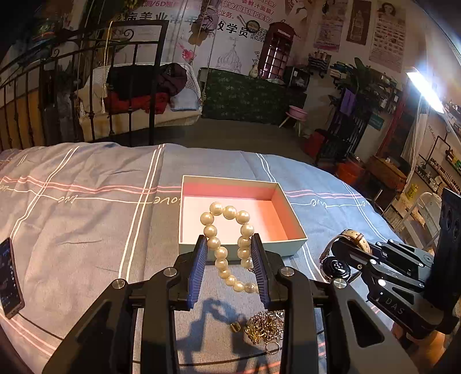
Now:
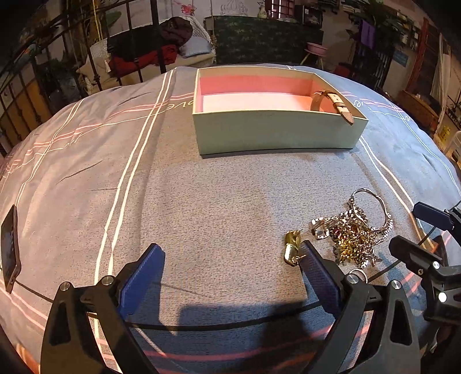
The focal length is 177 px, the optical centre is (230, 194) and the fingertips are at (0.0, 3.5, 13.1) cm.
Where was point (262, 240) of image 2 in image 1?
[216, 322]
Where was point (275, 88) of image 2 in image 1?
[244, 195]
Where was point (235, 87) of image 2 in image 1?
[211, 193]
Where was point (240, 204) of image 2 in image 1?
[204, 301]
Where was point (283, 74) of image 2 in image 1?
[252, 184]
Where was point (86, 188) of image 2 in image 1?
[90, 262]
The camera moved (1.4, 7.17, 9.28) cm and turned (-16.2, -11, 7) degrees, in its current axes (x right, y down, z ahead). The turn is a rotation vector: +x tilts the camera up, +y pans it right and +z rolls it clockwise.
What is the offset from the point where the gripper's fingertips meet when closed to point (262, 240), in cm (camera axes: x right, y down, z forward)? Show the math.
In image 1: (216, 322)
Lens distortion: too large to triangulate
Estimated depth ≈ 12.0 cm
Right of the camera = (x - centre x) × depth / focal length = (262 - 230) × 12.0 / 177 = 2.2 cm
Down from the camera = (y - centre y) × depth / focal length = (240 - 194) × 12.0 / 177 = 3.1 cm
Offset = (right, down, depth) - fingertips = (2.2, 3.1, 12.0) - (0.0, 3.5, 13.1) = (2.2, -0.4, -1.1) cm
Is that point where the fingertips would close? maybe
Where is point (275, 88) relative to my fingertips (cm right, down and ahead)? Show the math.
In image 1: (244, 195)
Lens distortion: too large to triangulate
Estimated depth ≈ 25.5 cm
Right of the camera ≈ 7.7 cm
Down from the camera ≈ -17.9 cm
Offset = (right, down, depth) - fingertips = (7.7, -17.9, 25.5) - (0.0, 3.5, 13.1) = (7.7, -21.4, 12.4) cm
Is that point where the fingertips would close? no
